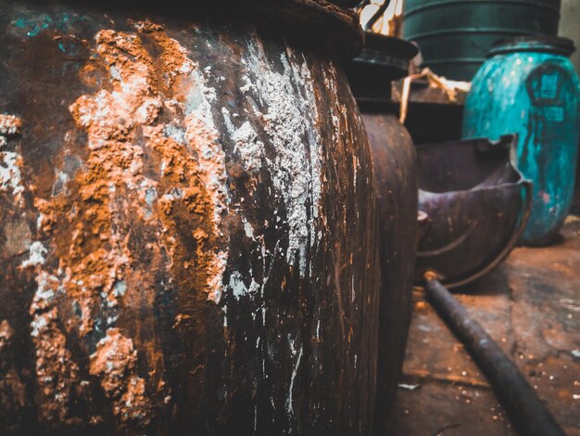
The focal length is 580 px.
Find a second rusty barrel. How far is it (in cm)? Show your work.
Location: (388, 202)
Edge pixels: (380, 35), (385, 430)
Size in the image = √((385 − 380)² + (430 − 35)²) = 395 px
Real size ≈ 80.2 cm
Distance from the camera = focal length × real size ÷ size in the image = 580 × 80.2 ÷ 395 = 117.8 cm
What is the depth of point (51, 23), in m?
0.61
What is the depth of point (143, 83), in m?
0.62
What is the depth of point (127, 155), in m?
0.61
